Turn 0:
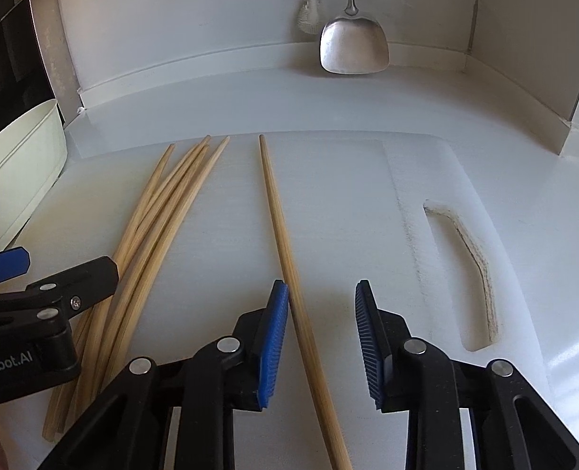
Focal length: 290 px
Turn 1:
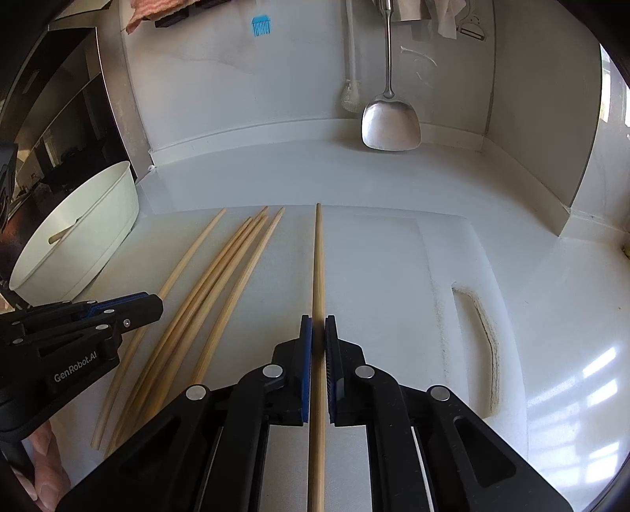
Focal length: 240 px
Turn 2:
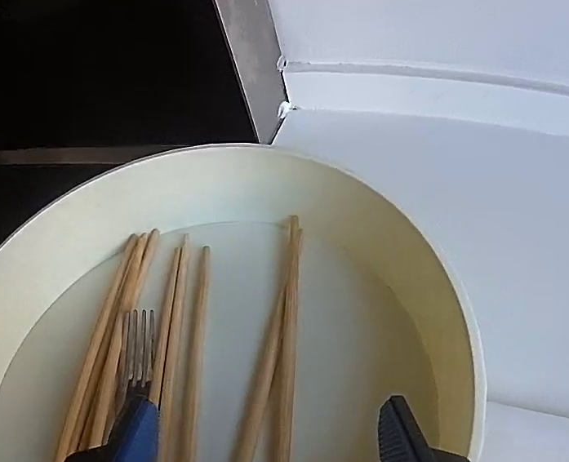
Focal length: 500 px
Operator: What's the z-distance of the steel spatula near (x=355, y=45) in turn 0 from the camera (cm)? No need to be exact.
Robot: Roughly 31 cm
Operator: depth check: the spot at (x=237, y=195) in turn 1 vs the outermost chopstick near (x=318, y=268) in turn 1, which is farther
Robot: The spot at (x=237, y=195) in turn 1
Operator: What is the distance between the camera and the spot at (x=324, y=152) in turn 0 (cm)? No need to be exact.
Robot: Roughly 21 cm
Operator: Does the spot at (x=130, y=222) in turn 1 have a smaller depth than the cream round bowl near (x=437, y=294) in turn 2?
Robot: Nope
